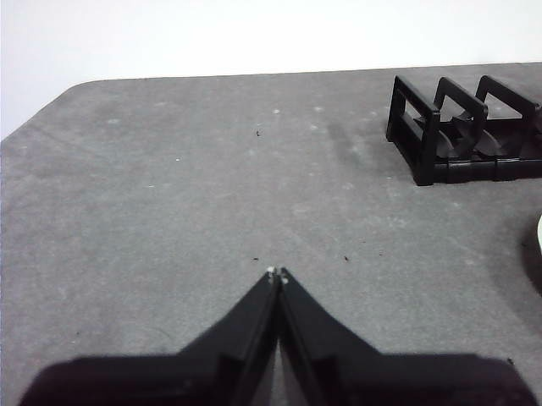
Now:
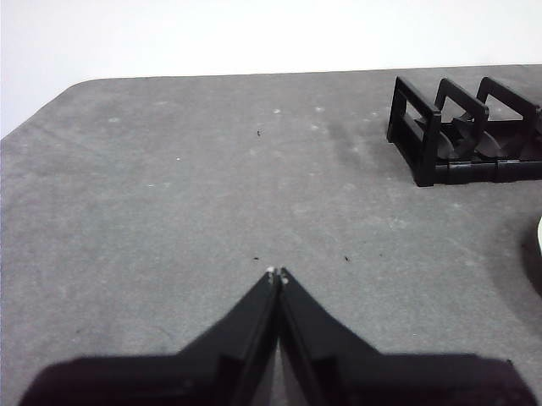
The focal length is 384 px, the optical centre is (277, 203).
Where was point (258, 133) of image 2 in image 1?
[258, 133]
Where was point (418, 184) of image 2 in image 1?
[418, 184]
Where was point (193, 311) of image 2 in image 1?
[193, 312]
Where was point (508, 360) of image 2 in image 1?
[508, 359]
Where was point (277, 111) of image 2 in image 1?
[276, 111]
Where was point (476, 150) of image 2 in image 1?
[475, 148]
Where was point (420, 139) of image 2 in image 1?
[419, 138]
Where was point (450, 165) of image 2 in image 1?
[449, 164]
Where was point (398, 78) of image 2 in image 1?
[397, 77]
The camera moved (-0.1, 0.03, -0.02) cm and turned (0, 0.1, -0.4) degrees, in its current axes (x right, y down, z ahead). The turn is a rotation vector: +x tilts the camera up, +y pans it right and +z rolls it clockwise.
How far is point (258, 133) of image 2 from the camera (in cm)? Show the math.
Match in image 1: (258, 133)
Lens distortion: small
Without the rotation = (258, 133) rotated by (0, -0.1, 0.4) degrees = (258, 133)
Parallax in x = 258 - 258 = 0 px, too small to triangulate
Depth ≈ 51.3 cm
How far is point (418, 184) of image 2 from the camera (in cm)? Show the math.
Match in image 1: (418, 184)
Lens distortion: small
Without the rotation = (418, 184) rotated by (0, -0.1, 0.4) degrees = (417, 185)
Parallax in x = 417 - 418 = -1 px, too small to triangulate
Depth ≈ 39.6 cm
